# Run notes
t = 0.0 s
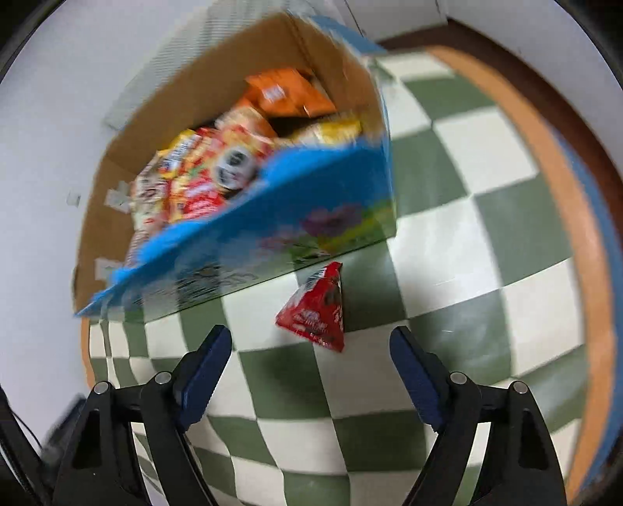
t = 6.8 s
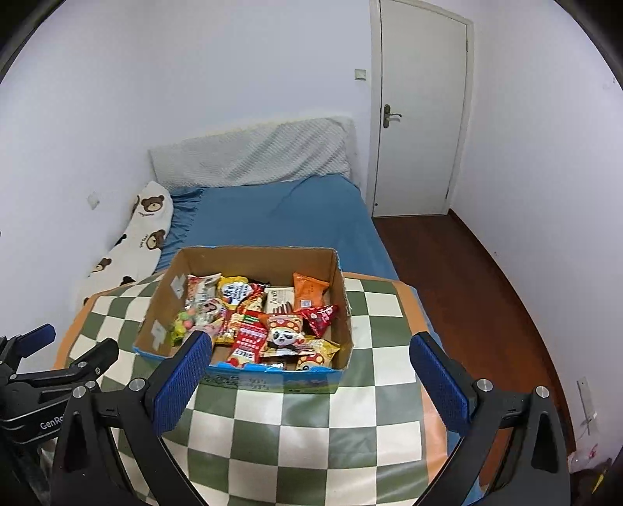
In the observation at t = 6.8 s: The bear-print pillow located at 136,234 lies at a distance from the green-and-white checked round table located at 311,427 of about 137.9 centimetres.
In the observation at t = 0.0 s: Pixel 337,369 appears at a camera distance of 18.2 centimetres.
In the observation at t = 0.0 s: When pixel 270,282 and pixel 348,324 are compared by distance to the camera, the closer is pixel 348,324.
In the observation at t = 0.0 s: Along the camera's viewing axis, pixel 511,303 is 13.8 centimetres out.
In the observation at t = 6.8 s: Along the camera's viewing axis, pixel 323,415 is 34.8 centimetres out.
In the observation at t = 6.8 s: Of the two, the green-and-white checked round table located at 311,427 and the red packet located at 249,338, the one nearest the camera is the green-and-white checked round table.
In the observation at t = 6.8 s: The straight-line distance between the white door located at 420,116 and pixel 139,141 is 211.2 centimetres.
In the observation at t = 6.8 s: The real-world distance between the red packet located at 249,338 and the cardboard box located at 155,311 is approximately 17.9 centimetres.
